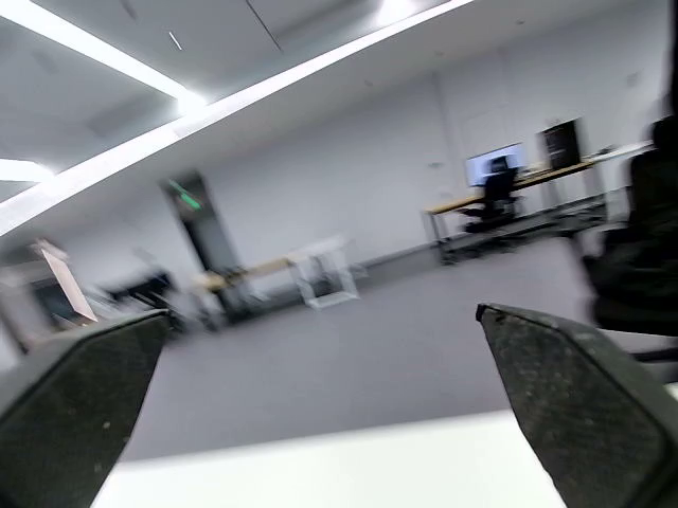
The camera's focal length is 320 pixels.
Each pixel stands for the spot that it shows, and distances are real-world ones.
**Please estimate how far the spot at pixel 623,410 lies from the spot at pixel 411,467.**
31.8 cm

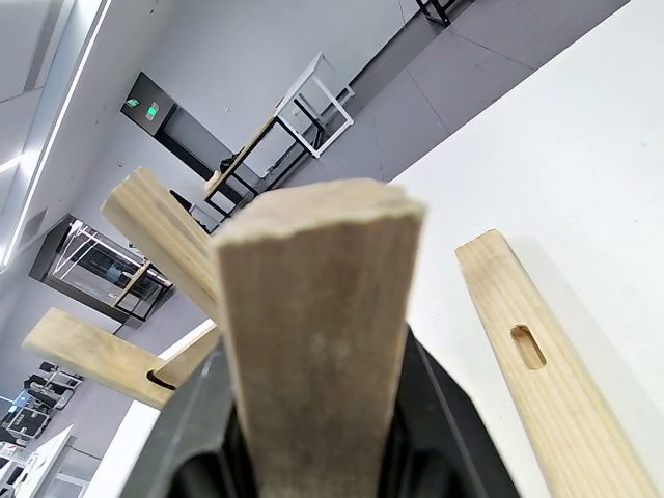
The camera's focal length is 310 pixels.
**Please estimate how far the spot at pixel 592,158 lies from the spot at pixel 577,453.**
22.8 cm

